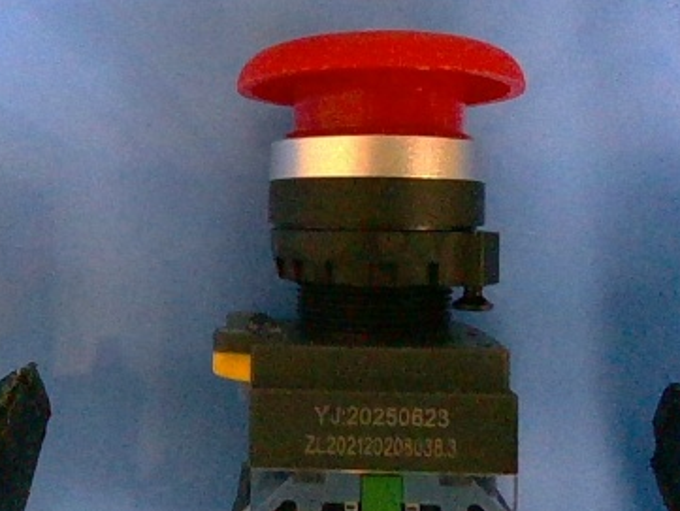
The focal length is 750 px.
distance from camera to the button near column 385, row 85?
0.091 m, roughly.
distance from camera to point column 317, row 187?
0.091 m, roughly.
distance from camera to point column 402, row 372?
0.085 m, roughly.
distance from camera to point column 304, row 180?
0.092 m, roughly.
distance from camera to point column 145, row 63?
0.121 m, roughly.
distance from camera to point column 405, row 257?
0.089 m, roughly.
